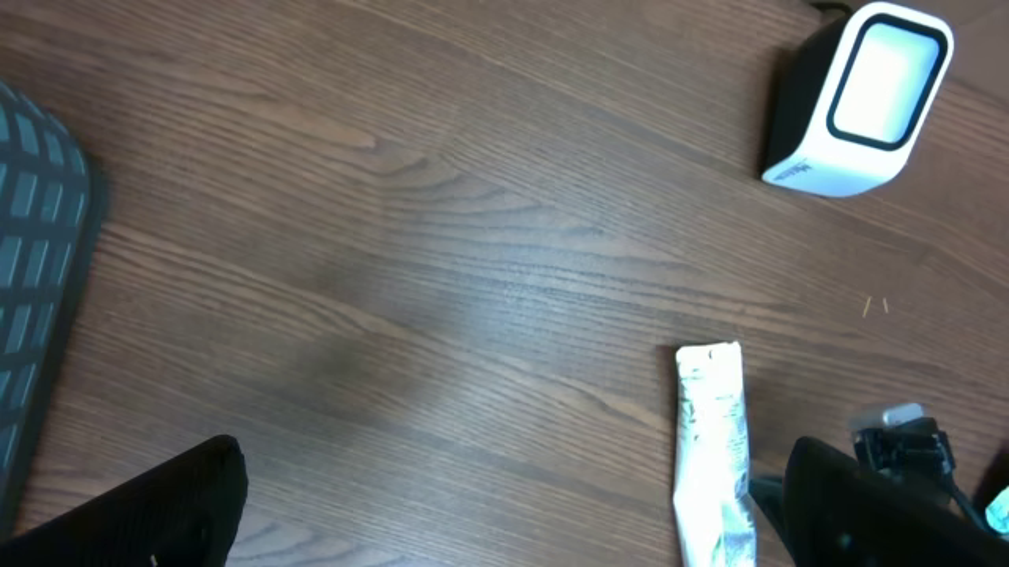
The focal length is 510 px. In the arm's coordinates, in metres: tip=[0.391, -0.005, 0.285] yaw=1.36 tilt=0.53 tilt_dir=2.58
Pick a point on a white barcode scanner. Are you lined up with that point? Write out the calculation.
White barcode scanner: pixel (860, 85)
Where the gripper would land: (427, 344)
Offset right in the image ≈ 0.299 m
Offset up in the image ≈ 0.187 m
Image right, in the arm's axes = (cos(yaw), sin(yaw)) = (cos(1.36), sin(1.36)) = (0.209, 0.978)
Image up, in the arm's axes = (-sin(yaw), cos(yaw)) = (-0.978, 0.209)
Move = offset right × image right + offset up × image up = 0.299 × (0.209, 0.978) + 0.187 × (-0.978, 0.209) = (-0.120, 0.332) m
New position = tip + move = (0.391, -0.005) + (-0.120, 0.332) = (0.271, 0.327) m
Distance to move = √((-0.120)² + 0.332²) = 0.353 m
Lined up (within 0.02 m)? 0.353 ≥ 0.02, so no
